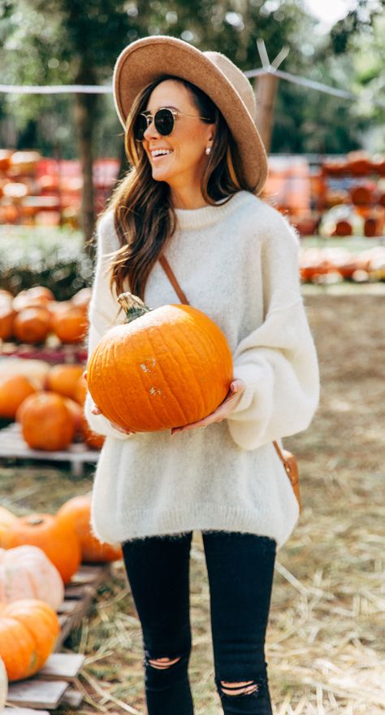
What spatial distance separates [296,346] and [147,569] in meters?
0.67

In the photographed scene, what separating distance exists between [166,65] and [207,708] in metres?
1.99

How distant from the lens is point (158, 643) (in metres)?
2.03

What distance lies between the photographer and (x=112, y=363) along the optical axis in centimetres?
185

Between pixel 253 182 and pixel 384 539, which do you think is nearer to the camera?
pixel 253 182

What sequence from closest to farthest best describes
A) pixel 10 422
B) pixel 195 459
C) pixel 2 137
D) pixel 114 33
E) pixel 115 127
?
pixel 195 459, pixel 10 422, pixel 114 33, pixel 115 127, pixel 2 137

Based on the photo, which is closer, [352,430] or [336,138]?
[352,430]

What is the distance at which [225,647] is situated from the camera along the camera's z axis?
6.07 ft

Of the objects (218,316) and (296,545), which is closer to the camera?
(218,316)

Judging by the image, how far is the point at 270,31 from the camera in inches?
300

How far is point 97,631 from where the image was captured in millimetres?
3145

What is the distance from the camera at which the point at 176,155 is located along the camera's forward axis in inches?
77.6

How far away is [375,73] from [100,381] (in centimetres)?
2663

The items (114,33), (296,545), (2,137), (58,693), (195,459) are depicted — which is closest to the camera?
(195,459)

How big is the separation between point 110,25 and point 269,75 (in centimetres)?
191

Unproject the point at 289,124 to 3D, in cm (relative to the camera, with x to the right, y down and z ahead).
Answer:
(414, -995, 3438)

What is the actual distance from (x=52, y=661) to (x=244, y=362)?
142cm

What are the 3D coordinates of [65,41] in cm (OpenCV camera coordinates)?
(-115, -285, 727)

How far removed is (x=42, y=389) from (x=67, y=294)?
2924 mm

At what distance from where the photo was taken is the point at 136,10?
702cm

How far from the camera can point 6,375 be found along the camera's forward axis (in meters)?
5.39

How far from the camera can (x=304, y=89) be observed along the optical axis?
34.1 meters

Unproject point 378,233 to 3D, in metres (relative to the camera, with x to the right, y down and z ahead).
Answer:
(3.57, -2.37, 15.48)
